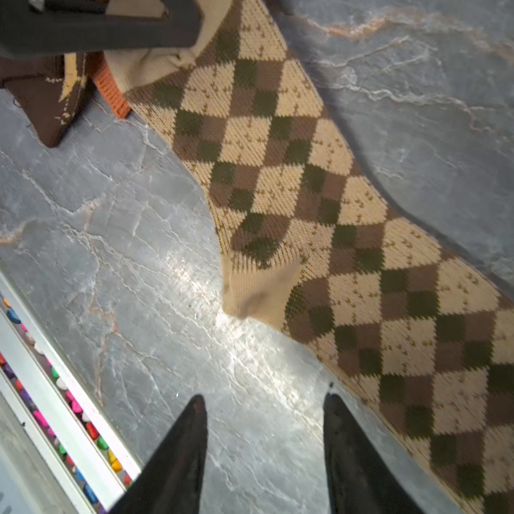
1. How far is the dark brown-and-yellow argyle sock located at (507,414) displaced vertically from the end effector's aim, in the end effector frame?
29 mm down
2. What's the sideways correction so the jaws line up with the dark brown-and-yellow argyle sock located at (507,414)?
107 mm to the right
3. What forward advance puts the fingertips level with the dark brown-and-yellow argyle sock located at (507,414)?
about 21 mm
